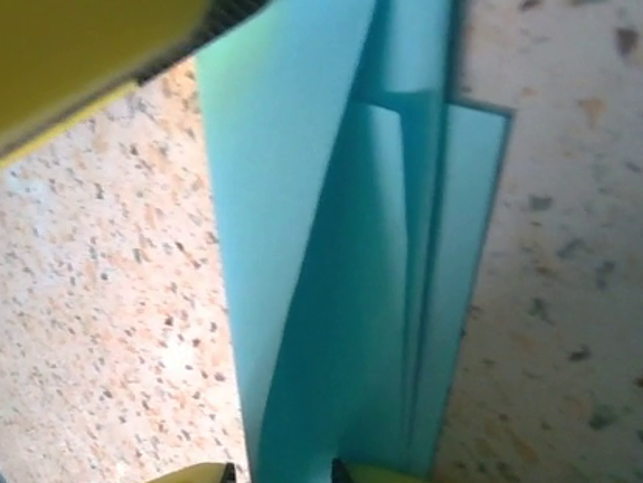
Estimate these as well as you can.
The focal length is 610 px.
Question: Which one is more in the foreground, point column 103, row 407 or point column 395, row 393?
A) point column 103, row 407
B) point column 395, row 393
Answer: B) point column 395, row 393

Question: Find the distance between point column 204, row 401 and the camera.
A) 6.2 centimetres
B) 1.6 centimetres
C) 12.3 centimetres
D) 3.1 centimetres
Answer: C) 12.3 centimetres

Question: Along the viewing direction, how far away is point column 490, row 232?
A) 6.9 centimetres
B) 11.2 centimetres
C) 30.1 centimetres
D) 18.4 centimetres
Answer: A) 6.9 centimetres

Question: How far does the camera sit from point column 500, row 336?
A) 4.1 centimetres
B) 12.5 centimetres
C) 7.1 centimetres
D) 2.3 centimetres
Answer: C) 7.1 centimetres

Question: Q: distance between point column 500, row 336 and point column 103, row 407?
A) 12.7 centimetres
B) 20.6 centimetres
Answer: A) 12.7 centimetres

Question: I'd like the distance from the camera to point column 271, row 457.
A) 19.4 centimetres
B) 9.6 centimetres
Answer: B) 9.6 centimetres

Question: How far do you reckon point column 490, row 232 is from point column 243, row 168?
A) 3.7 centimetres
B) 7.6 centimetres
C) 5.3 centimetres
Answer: A) 3.7 centimetres

